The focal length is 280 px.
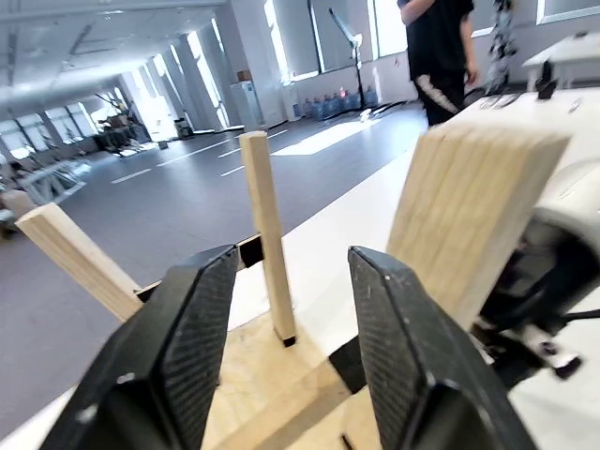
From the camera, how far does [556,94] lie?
0.97m

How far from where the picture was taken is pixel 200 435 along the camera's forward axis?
0.07 meters

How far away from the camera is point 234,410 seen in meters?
0.28

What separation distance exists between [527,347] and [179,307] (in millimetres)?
164

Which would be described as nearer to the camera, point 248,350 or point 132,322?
point 132,322

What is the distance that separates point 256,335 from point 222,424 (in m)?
0.10

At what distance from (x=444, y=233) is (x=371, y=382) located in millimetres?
67

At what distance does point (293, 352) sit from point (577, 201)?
0.908ft

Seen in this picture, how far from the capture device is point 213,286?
7.7 cm

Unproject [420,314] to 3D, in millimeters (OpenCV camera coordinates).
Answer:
(26, 16, 60)

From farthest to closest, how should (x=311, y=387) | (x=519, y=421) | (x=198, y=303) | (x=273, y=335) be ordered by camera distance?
(x=273, y=335), (x=311, y=387), (x=198, y=303), (x=519, y=421)

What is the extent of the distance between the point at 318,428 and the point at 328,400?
2.5 cm

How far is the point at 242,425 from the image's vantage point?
0.27 meters

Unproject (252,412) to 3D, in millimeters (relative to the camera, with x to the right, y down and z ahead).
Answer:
(-46, 168, 277)

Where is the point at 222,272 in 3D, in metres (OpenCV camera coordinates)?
(-0.023, 0.010, 0.084)

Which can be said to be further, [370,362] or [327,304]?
[327,304]

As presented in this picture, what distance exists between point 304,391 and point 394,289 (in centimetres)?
24.8

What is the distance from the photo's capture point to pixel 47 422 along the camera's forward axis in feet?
1.09

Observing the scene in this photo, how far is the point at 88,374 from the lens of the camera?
0.167ft

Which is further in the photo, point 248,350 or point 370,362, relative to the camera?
point 248,350

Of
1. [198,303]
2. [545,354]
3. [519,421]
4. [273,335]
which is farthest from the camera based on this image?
[273,335]

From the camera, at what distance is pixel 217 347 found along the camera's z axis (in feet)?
0.26

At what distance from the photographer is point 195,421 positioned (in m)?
0.07
